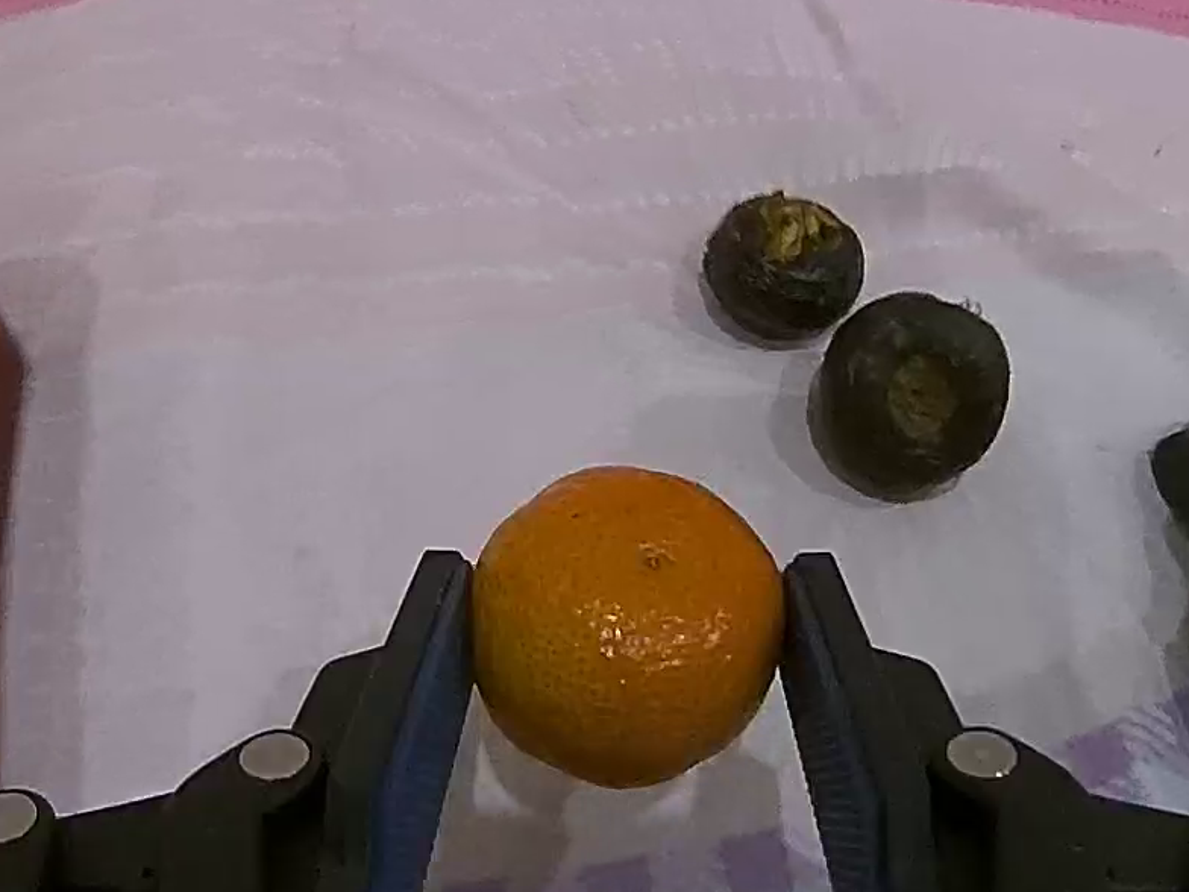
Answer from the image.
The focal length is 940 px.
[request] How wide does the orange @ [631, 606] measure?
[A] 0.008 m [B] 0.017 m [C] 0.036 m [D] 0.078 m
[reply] C
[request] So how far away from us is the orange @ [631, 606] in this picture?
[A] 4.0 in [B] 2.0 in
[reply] A
